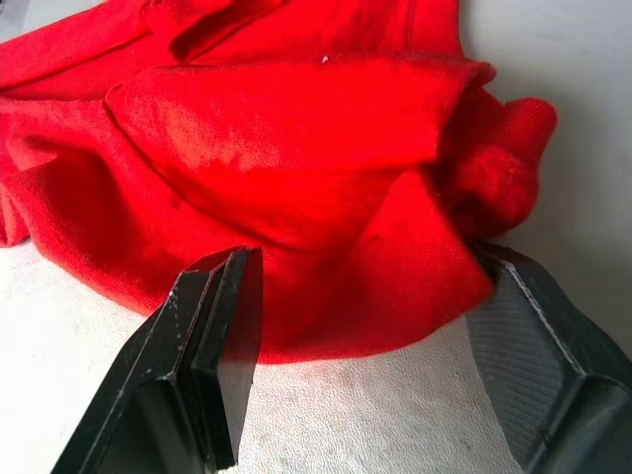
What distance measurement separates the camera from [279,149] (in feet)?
0.356

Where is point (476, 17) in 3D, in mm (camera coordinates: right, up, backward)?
(58, 79, -140)

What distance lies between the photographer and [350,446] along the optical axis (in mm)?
93

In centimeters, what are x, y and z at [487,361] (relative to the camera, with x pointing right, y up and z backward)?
(3.6, -2.7, -8.2)

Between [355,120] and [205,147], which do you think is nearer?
[355,120]

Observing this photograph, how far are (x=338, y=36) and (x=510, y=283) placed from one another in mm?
136

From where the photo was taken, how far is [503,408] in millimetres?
76

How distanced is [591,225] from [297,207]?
0.252ft

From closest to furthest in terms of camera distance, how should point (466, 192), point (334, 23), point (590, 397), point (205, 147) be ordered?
1. point (590, 397)
2. point (466, 192)
3. point (205, 147)
4. point (334, 23)

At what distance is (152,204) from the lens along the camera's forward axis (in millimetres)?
140

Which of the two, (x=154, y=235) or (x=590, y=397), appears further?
(x=154, y=235)

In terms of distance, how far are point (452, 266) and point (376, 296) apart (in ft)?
0.074

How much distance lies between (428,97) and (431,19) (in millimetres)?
82

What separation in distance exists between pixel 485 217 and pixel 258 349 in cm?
6.3

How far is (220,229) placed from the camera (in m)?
0.128

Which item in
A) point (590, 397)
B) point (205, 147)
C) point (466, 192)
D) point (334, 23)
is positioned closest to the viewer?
point (590, 397)

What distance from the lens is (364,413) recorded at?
0.094m

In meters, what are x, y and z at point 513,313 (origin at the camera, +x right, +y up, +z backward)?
(0.036, -0.014, -0.070)

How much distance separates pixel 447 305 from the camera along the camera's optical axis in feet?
0.263

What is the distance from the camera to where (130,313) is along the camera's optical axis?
132 millimetres

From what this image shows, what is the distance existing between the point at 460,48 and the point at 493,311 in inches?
4.01

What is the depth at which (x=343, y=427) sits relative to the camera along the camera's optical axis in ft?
0.311

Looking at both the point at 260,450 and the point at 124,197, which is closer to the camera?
the point at 260,450
